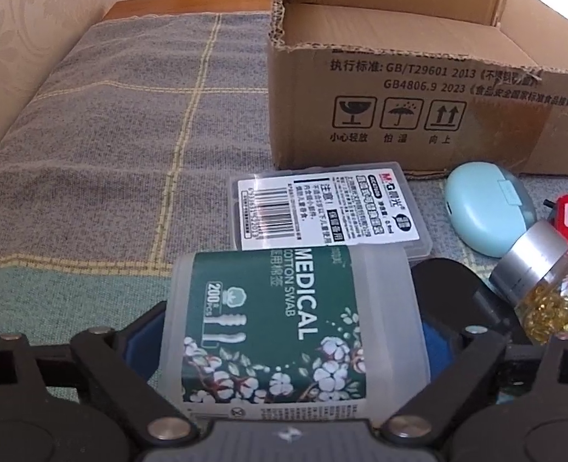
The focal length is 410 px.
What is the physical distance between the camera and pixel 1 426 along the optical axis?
0.052 metres

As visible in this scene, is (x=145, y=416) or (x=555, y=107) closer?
(x=145, y=416)

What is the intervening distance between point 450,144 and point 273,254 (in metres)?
0.127

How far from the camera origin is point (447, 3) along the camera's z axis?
360mm

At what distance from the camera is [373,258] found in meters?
0.139

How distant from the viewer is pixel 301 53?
16.4cm

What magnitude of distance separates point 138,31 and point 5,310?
0.943 ft

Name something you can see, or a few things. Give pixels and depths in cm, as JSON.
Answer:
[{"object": "translucent cotton swab box", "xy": [294, 326], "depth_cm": 12.4}, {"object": "labelled flat case", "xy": [327, 210], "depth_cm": 18.4}]

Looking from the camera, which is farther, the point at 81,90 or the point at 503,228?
the point at 81,90

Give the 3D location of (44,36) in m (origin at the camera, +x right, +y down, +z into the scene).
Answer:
(-0.217, -0.171, 0.290)

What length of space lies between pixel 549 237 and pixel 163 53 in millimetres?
301

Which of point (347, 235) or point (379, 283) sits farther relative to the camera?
point (347, 235)

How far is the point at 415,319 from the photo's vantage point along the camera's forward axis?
124 millimetres

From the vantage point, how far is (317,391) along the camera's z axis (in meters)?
0.113

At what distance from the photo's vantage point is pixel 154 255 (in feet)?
0.624

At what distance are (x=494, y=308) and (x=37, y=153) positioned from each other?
27.1 cm

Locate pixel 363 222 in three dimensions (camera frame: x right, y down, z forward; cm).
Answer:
(3.5, -0.4, 18.0)

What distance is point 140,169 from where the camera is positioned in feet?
0.715
